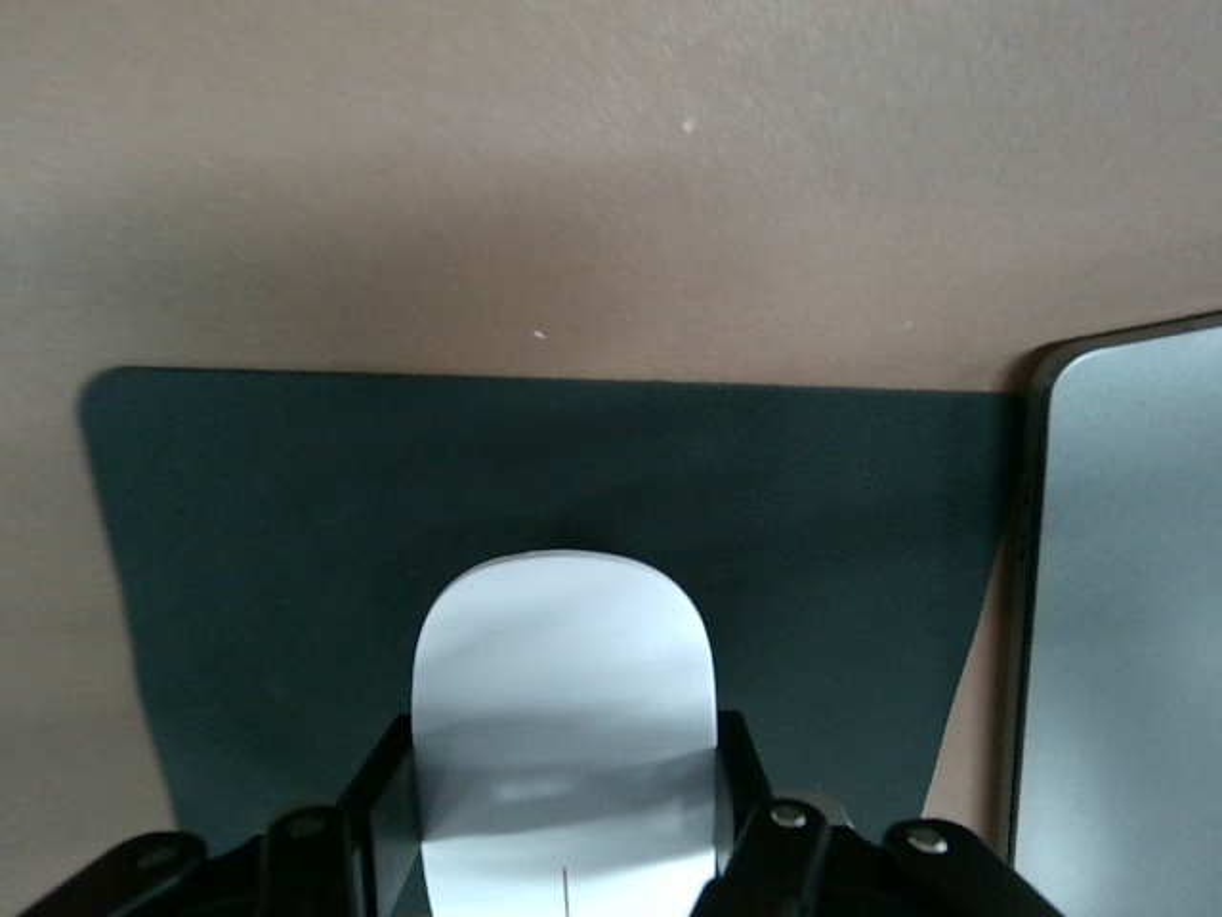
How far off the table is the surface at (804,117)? 0.000 metres
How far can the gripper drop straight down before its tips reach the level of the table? 0.030 metres
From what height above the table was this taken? 0.158 metres
